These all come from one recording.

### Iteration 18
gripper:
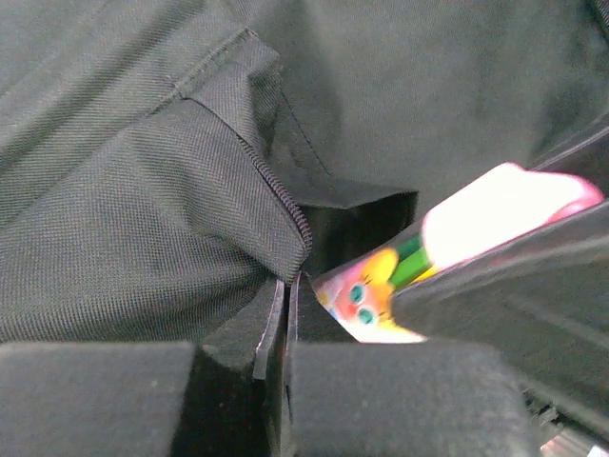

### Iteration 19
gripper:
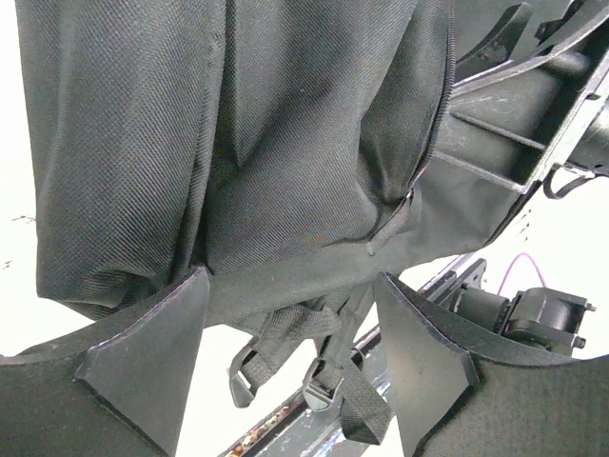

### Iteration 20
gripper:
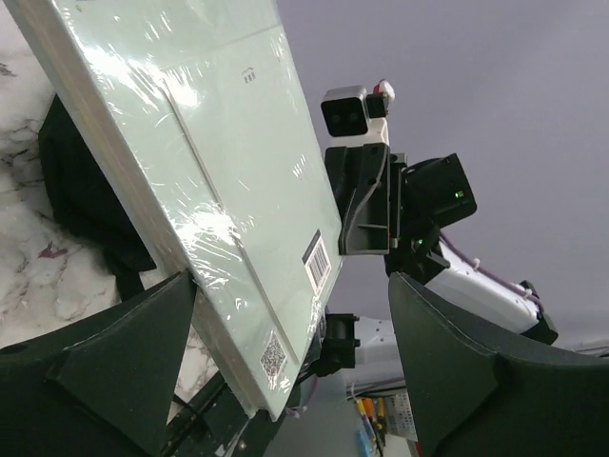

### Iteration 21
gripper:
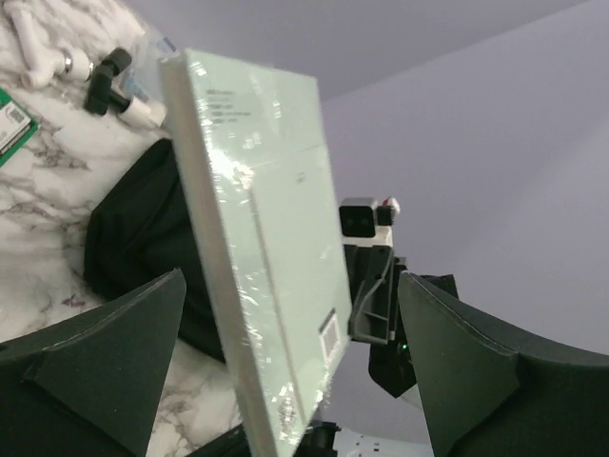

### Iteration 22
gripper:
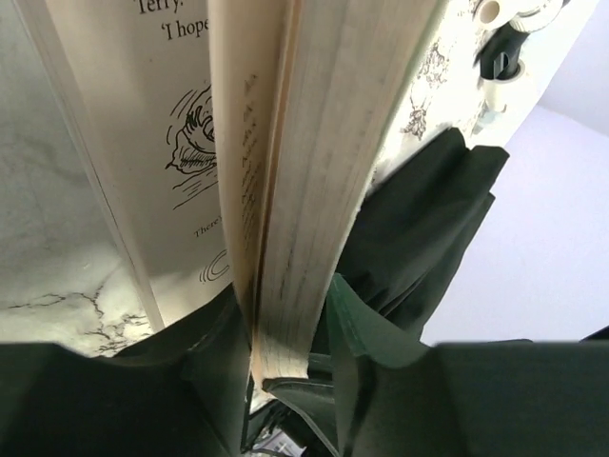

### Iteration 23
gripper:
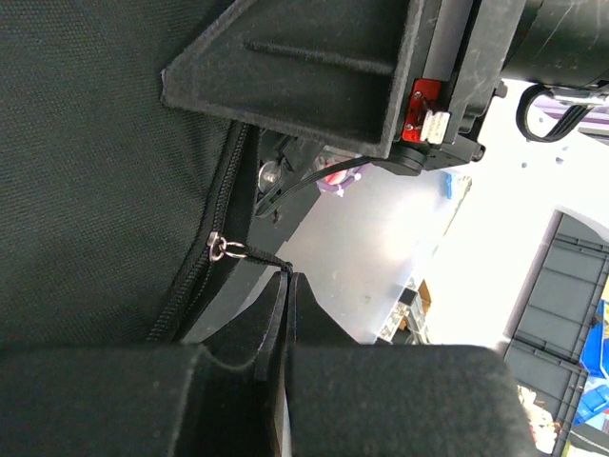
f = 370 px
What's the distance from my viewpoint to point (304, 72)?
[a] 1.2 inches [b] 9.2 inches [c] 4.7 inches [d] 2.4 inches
c
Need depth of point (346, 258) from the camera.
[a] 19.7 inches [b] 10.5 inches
a
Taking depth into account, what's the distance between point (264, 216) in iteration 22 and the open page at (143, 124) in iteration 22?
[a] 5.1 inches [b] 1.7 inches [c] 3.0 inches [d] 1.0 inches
b
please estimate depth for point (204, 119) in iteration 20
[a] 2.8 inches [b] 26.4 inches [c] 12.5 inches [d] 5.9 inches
d
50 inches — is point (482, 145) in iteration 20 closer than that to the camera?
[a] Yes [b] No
a
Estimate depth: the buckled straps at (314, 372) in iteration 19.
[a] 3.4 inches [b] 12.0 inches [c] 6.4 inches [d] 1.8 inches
b
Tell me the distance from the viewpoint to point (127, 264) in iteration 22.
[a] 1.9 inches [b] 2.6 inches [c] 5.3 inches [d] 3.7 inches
c
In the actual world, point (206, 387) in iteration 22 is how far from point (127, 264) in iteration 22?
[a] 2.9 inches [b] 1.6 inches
a
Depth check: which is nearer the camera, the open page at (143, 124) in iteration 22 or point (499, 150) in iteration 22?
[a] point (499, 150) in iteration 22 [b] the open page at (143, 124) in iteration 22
b
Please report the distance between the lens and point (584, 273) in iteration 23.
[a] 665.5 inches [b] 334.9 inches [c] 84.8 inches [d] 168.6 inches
c
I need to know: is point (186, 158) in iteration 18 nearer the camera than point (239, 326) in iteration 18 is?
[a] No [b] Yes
a
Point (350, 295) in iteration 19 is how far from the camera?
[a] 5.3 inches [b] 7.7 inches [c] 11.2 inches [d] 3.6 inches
c
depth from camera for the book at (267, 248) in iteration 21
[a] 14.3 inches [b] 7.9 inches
b
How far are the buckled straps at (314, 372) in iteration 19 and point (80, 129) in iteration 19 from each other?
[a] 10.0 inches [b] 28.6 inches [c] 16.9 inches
a
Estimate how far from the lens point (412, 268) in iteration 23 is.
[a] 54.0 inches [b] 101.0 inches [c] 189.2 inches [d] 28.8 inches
d
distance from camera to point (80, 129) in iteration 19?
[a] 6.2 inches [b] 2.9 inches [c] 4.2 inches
c
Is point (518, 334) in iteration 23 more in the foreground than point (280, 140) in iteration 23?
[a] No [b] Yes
a
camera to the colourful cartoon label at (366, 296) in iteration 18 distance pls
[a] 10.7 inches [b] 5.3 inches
b
